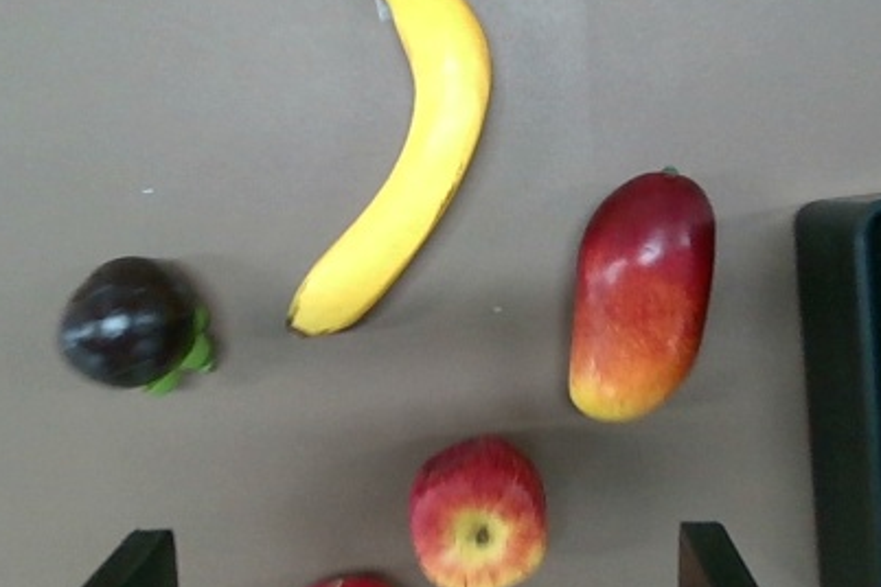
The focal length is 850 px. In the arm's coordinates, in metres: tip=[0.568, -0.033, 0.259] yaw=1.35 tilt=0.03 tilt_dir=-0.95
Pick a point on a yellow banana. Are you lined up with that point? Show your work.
Yellow banana: pixel (445, 134)
Spot straight below the gripper: (476, 288)
Gap right in the picture ≈ -0.011 m
Gap up in the picture ≈ 0.078 m
Picture right, in the arm's axes = (cos(yaw), sin(yaw)) = (cos(1.35), sin(1.35)) = (0.219, 0.976)
Picture up, in the arm's axes = (-sin(yaw), cos(yaw)) = (-0.976, 0.219)
Move = gap right * picture right + gap up * picture up = -0.011 * (0.219, 0.976) + 0.078 * (-0.976, 0.219) = (-0.079, 0.006) m
Goal = tip + move = (0.568, -0.033) + (-0.079, 0.006) = (0.489, -0.027) m
Distance to move = sqrt((-0.079)^2 + 0.006^2) = 0.079 m
Lined up (within 0.02 m)? 0.079 >= 0.02, so no
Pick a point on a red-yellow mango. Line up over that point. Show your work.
Red-yellow mango: pixel (643, 294)
Spot straight below the gripper: (476, 288)
Gap right in the picture ≈ 0.076 m
Gap up in the picture ≈ 0.006 m
Picture right, in the arm's axes = (cos(yaw), sin(yaw)) = (cos(1.35), sin(1.35)) = (0.219, 0.976)
Picture up, in the arm's axes = (-sin(yaw), cos(yaw)) = (-0.976, 0.219)
Move = gap right * picture right + gap up * picture up = 0.076 * (0.219, 0.976) + 0.006 * (-0.976, 0.219) = (0.011, 0.075) m
Goal = tip + move = (0.568, -0.033) + (0.011, 0.075) = (0.579, 0.042) m
Distance to move = sqrt(0.011^2 + 0.075^2) = 0.076 m
Lined up before moving (within 0.02 m)? 0.076 >= 0.02, so no
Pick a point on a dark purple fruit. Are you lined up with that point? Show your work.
Dark purple fruit: pixel (132, 323)
Spot straight below the gripper: (476, 288)
Gap right in the picture ≈ -0.155 m
Gap up in the picture ≈ -0.003 m
Picture right, in the arm's axes = (cos(yaw), sin(yaw)) = (cos(1.35), sin(1.35)) = (0.219, 0.976)
Picture up, in the arm's axes = (-sin(yaw), cos(yaw)) = (-0.976, 0.219)
Move = gap right * picture right + gap up * picture up = -0.155 * (0.219, 0.976) + (-0.003) * (-0.976, 0.219) = (-0.031, -0.152) m
Goal = tip + move = (0.568, -0.033) + (-0.031, -0.152) = (0.537, -0.185) m
Distance to move = sqrt((-0.031)^2 + (-0.152)^2) = 0.155 m
Lined up (within 0.02 m)? 0.155 >= 0.02, so no
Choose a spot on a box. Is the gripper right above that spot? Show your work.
Box: pixel (833, 410)
Spot straight below the gripper: (476, 288)
Gap right in the picture ≈ 0.167 m
Gap up in the picture ≈ -0.054 m
Picture right, in the arm's axes = (cos(yaw), sin(yaw)) = (cos(1.35), sin(1.35)) = (0.219, 0.976)
Picture up, in the arm's axes = (-sin(yaw), cos(yaw)) = (-0.976, 0.219)
Move = gap right * picture right + gap up * picture up = 0.167 * (0.219, 0.976) + (-0.054) * (-0.976, 0.219) = (0.089, 0.151) m
Goal = tip + move = (0.568, -0.033) + (0.089, 0.151) = (0.657, 0.118) m
Distance to move = sqrt(0.089^2 + 0.151^2) = 0.175 m
Lined up (within 0.02 m)? 0.175 >= 0.02, so no
